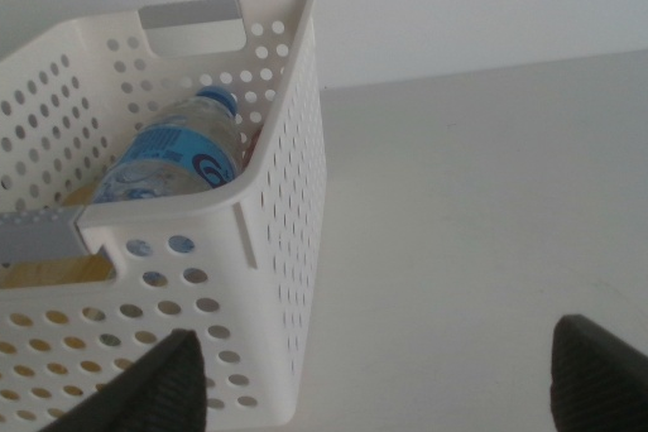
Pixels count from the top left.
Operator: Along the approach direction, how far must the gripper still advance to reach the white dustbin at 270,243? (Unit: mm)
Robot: 112 millimeters more.
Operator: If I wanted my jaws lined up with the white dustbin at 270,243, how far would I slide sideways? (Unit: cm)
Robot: 4.2 centimeters to the left, roughly.
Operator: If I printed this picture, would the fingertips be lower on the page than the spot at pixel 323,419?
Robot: No.
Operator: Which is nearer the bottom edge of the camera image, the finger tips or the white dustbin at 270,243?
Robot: The finger tips are closer to the bottom edge than the white dustbin at 270,243.
